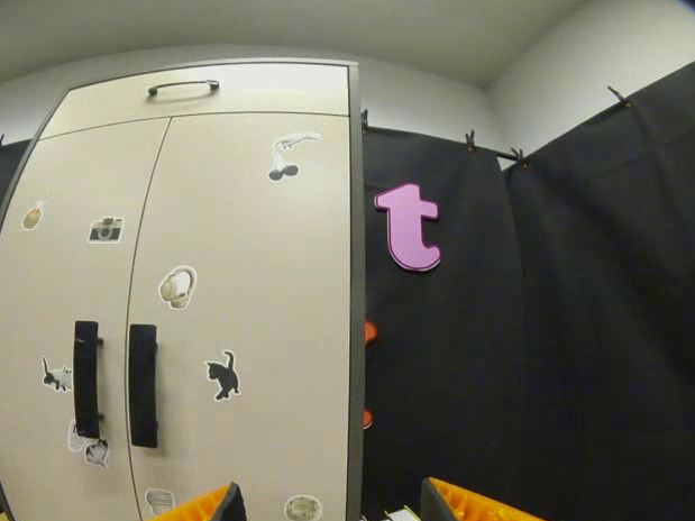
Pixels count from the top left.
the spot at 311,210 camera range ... 0.44 m.
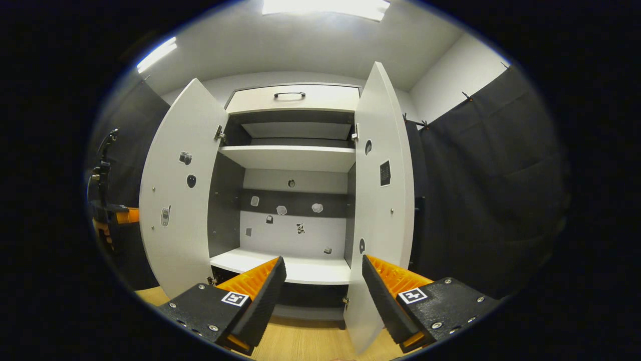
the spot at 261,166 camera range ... 0.70 m.
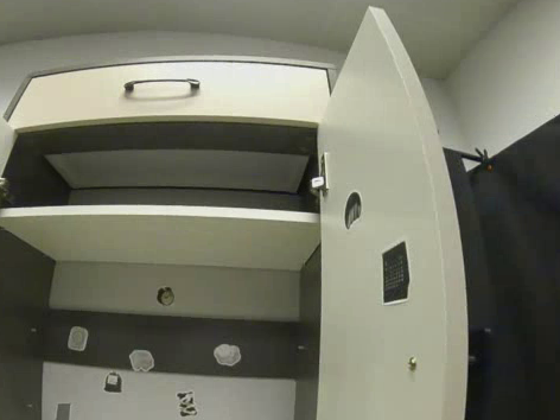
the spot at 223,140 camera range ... 0.60 m.
